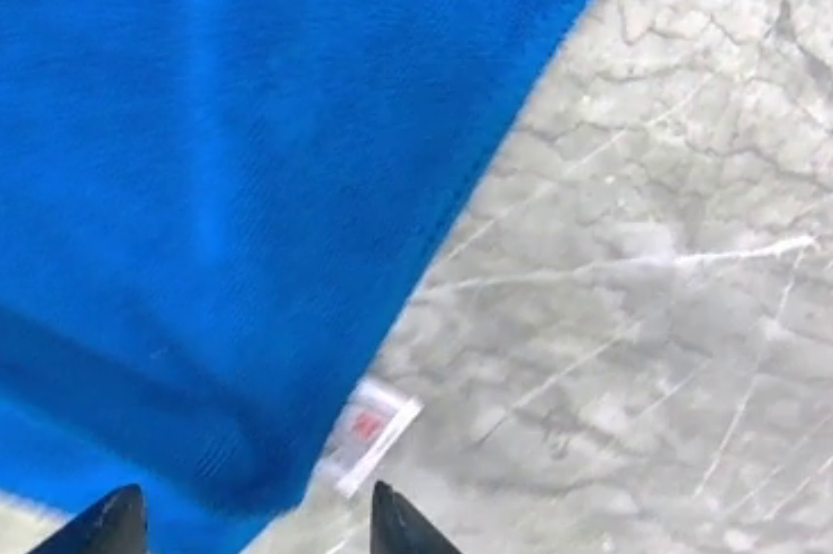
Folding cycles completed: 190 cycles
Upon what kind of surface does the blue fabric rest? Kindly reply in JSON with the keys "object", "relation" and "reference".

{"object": "blue fabric", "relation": "on", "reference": "grey marbled surface"}

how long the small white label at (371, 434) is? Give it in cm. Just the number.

2.8

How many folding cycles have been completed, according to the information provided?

190 cycles

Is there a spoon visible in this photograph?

No, there is not.

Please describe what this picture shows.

The picture shows a piece of blue fabric with a small white tag at its edge, lying on a grey marbled surface, with two dark gripper tips at the bottom of the view.

